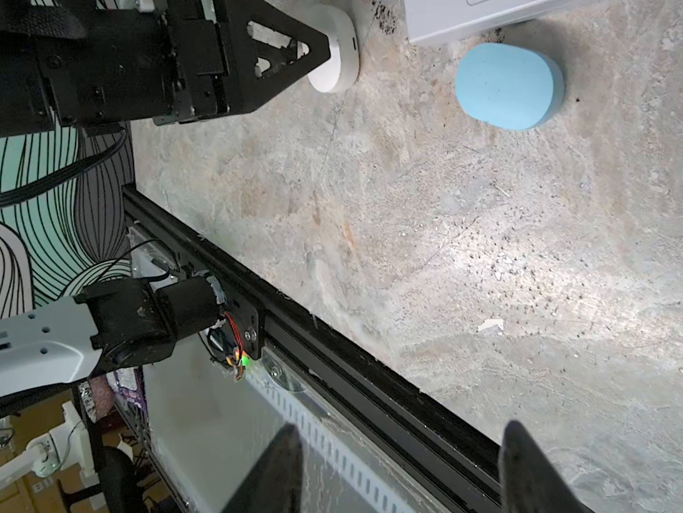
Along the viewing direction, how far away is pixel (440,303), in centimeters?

31.2 centimeters

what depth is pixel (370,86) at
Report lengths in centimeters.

30.8 centimeters

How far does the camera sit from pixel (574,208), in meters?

0.226 meters

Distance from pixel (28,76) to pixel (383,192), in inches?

8.5 inches

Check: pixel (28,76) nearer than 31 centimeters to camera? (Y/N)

Y

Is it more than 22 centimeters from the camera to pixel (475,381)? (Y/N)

Y

